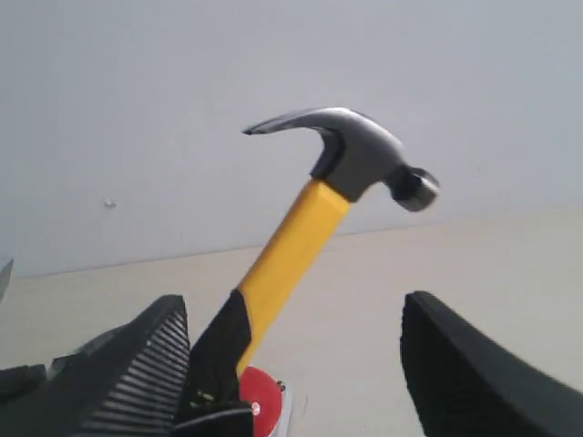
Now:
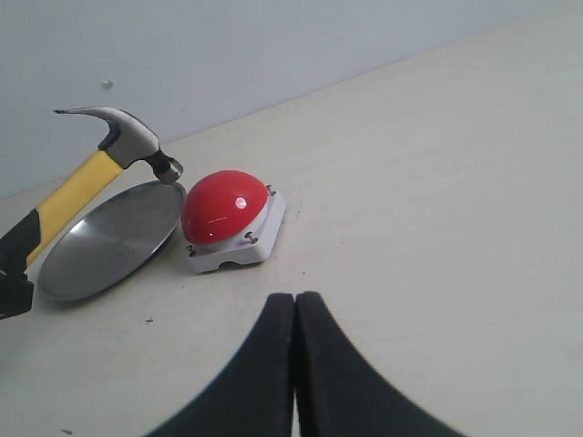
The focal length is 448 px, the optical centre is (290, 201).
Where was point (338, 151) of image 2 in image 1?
[340, 334]
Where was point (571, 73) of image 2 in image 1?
[550, 305]
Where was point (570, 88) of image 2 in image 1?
[550, 325]
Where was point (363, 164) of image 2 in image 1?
[366, 361]
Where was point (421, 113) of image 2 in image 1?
hidden
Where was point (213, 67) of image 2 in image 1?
[219, 207]
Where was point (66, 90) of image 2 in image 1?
[64, 204]
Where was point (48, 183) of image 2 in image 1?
[25, 278]
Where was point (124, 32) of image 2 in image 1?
[137, 167]
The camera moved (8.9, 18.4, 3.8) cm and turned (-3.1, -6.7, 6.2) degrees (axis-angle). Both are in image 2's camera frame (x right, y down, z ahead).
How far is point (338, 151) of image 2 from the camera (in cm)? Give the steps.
Same point in image 1: (340, 334)
Lens distortion: small
Corrected for the turn = (340, 334) rotated by (3.1, 6.7, -6.2) degrees = (406, 302)
Shift in y = 302 - 151 = 151 px
Pixels from centre = 302 - 201 = 101 px
Depth = (focal length * move down - pixels from centre * move ahead) / shift = (448 * 18.4 - 101 * 3.8) / 151 = (8243.2 - 383.8) / 151 = 7859.4 / 151 = 52.0 cm
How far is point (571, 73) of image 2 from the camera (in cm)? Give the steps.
Same point in image 1: (550, 305)
Lens distortion: small
Corrected for the turn = (550, 305) rotated by (3.1, 6.7, -6.2) degrees = (632, 254)
Shift in y = 254 - 73 = 181 px
Pixels from centre = 254 - 201 = 53 px
Depth = (focal length * move down - pixels from centre * move ahead) / shift = (448 * 18.4 - 53 * 3.8) / 181 = (8243.2 - 201.4) / 181 = 8041.8 / 181 = 44.4 cm
